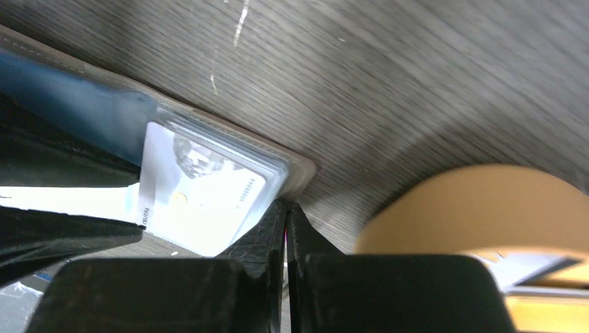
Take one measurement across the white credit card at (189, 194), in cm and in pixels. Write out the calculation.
Actual size ≈ 5.7 cm
Endpoints: (141, 171), (243, 221)
Size in pixels = √((243 - 141)² + (221 - 171)²) = 114 px
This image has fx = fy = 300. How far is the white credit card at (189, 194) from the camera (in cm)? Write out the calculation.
Depth = focal length × actual size / size in pixels = 300 × 5.7 / 114 = 15.0 cm
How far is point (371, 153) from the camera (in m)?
0.123
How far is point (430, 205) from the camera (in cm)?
10.8
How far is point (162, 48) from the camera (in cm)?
11.0
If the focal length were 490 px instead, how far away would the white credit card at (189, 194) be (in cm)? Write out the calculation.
Depth = focal length × actual size / size in pixels = 490 × 5.7 / 114 = 24.5 cm
